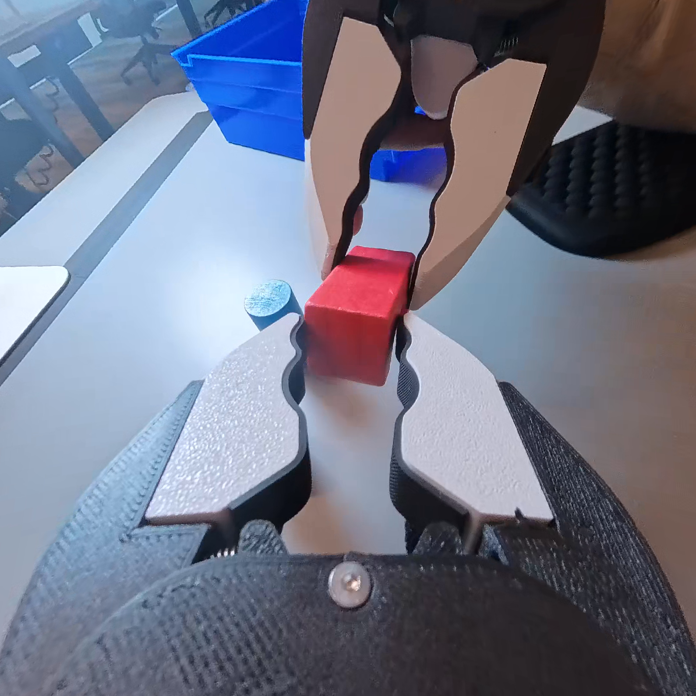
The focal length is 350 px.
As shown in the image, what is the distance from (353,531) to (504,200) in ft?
0.555

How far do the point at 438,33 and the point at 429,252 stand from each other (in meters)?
0.079

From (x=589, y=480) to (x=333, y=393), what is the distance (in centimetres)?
17.4

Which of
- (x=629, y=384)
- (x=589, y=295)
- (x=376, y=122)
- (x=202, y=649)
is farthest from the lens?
(x=589, y=295)

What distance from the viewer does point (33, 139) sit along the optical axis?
1670 mm

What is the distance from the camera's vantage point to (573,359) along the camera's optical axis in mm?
214

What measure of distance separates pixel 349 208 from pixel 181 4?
3649 millimetres

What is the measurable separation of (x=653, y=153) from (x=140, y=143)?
2.076ft

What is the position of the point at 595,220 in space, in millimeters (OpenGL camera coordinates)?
(175, 91, -245)

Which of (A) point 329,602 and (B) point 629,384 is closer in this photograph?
(A) point 329,602

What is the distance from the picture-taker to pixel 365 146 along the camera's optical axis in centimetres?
13.3

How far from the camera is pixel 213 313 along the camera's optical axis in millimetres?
297

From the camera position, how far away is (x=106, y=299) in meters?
0.336

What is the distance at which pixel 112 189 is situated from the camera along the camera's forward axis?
46.5cm

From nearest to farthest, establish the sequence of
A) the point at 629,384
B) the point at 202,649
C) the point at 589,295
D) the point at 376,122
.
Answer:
the point at 202,649 < the point at 376,122 < the point at 629,384 < the point at 589,295

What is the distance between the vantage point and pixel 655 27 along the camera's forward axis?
0.189 meters

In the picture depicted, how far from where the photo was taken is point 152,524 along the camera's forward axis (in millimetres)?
62

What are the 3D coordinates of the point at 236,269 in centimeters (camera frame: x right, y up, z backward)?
(-10.3, 7.4, -32.4)

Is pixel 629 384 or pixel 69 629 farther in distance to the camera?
pixel 629 384

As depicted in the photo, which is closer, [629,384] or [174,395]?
[629,384]

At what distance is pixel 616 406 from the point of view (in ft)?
0.635

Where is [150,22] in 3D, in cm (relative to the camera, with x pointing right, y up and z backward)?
(-170.8, 282.3, -302.0)

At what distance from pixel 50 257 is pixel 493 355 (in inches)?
18.59
